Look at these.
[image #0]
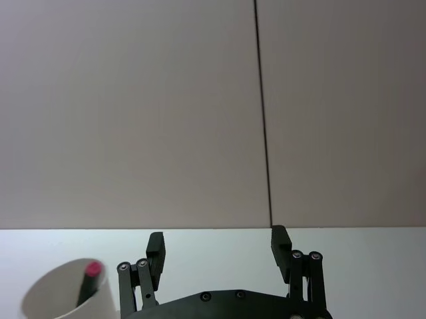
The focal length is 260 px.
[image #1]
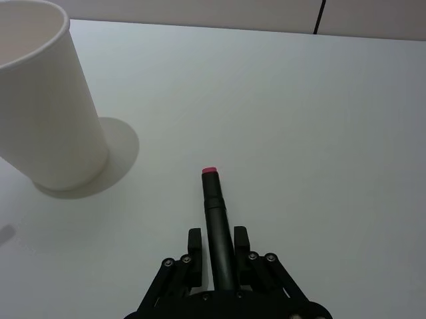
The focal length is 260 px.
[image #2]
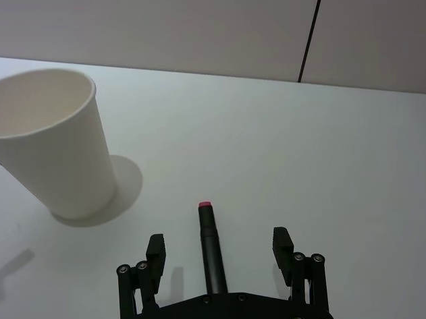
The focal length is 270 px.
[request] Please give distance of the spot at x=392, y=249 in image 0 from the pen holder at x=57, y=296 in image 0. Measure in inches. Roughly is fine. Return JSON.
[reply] {"answer_in": 20}
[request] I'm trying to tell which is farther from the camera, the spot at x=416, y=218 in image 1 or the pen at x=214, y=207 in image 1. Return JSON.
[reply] {"answer": "spot at x=416, y=218 in image 1"}
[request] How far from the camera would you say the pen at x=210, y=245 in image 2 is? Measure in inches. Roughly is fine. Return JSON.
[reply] {"answer_in": 10}
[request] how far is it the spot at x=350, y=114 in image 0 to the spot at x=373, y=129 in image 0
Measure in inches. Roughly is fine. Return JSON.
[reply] {"answer_in": 2}
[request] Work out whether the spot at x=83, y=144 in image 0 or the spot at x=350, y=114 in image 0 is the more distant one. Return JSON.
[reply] {"answer": "spot at x=83, y=144 in image 0"}
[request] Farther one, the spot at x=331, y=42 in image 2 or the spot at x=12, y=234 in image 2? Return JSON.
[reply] {"answer": "spot at x=331, y=42 in image 2"}
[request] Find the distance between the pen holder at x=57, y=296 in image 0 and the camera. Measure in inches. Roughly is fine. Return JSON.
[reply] {"answer_in": 13}
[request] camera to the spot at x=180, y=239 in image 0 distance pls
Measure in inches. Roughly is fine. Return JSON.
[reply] {"answer_in": 22}
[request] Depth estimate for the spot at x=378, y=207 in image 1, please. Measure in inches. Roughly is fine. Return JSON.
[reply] {"answer_in": 9}
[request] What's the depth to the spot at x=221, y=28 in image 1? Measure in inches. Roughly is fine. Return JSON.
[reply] {"answer_in": 16}
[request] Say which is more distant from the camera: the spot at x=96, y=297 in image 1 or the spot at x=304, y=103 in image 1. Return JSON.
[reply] {"answer": "spot at x=304, y=103 in image 1"}
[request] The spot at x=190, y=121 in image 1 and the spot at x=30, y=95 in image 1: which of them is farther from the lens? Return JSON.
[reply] {"answer": "spot at x=190, y=121 in image 1"}
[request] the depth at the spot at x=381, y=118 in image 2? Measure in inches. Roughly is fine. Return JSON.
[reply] {"answer_in": 15}
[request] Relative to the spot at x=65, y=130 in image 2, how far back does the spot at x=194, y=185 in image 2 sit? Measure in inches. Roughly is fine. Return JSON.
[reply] {"answer_in": 5}
